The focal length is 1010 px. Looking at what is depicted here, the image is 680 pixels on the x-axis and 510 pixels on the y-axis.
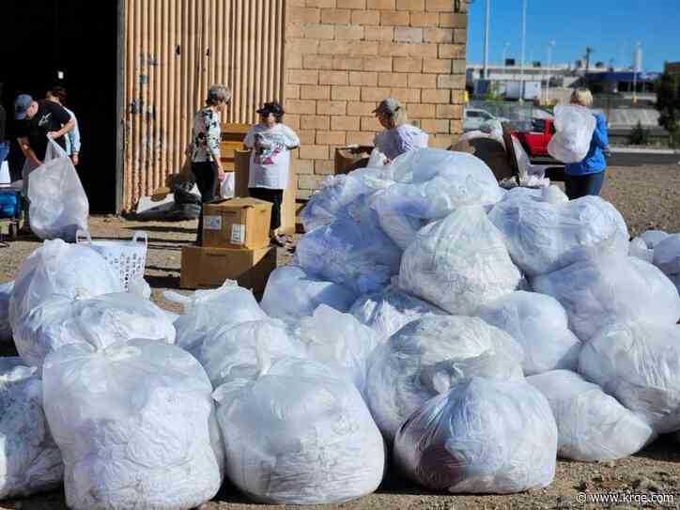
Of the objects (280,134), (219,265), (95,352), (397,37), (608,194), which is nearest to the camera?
(95,352)

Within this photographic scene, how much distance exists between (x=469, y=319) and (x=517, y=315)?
1.55 ft

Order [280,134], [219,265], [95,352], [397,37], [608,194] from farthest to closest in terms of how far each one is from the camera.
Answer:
[608,194], [397,37], [280,134], [219,265], [95,352]

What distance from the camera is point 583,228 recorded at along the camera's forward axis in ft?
15.5

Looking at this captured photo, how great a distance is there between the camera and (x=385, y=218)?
5.06m

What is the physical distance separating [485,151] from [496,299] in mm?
3856

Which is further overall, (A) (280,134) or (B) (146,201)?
(B) (146,201)

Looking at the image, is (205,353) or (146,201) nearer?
(205,353)

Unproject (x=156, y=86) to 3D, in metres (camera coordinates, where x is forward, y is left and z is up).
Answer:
(11.18, 2.02, 1.85)

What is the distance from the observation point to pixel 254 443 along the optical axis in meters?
3.38

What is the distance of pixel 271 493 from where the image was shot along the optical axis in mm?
3410

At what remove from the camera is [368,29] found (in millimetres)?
11094

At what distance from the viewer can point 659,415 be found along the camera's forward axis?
407 cm

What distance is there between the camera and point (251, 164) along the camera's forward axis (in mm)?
8602

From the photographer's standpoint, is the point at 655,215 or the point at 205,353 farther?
the point at 655,215

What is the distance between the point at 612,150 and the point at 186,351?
93.7 ft

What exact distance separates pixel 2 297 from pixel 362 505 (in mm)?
2861

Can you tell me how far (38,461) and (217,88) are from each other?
217 inches

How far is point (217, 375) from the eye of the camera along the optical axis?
3.73m

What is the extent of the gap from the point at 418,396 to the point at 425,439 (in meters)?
0.31

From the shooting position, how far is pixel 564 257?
474cm

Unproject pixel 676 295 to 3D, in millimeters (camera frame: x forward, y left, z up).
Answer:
(4679, -1553, -186)

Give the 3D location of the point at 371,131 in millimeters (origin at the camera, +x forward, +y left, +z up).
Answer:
(11203, -348, 1359)
